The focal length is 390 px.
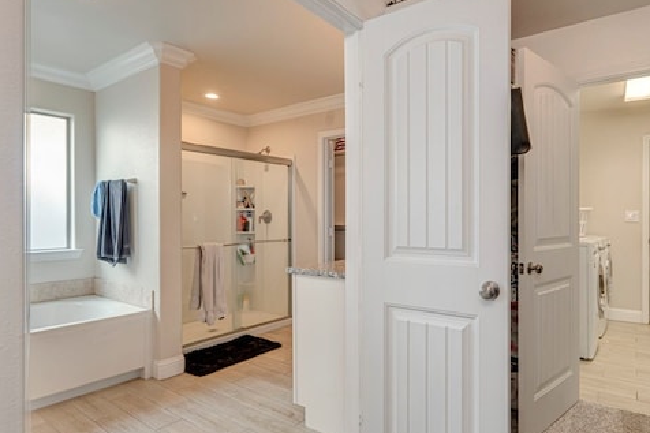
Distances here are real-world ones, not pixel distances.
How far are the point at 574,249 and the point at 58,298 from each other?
3.93 metres

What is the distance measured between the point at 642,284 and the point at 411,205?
405cm

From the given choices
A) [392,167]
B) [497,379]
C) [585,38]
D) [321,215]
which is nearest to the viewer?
[497,379]

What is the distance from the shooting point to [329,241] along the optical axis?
447 centimetres

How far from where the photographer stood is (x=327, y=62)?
326 centimetres

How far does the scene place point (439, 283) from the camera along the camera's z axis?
1.44 metres

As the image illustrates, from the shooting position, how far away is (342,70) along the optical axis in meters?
3.46

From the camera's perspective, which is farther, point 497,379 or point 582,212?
point 582,212

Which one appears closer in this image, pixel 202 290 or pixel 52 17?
pixel 52 17

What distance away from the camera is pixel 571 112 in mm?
2215

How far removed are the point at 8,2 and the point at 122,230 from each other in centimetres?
312

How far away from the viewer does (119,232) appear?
3216 mm

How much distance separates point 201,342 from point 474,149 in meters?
3.23

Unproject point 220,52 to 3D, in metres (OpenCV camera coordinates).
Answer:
(-0.78, -1.25, 3.14)

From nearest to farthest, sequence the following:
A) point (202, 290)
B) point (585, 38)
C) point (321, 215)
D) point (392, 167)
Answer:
point (392, 167), point (585, 38), point (202, 290), point (321, 215)

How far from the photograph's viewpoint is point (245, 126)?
512 cm

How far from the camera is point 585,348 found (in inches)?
116

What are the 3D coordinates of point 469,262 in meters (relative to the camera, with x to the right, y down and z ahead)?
(0.53, 0.17, 1.37)

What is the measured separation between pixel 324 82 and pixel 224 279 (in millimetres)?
2108

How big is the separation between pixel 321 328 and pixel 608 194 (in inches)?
159

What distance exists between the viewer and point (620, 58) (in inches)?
87.5

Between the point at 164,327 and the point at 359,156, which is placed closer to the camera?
the point at 359,156

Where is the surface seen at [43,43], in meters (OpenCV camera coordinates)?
(-1.94, -1.20, 3.02)
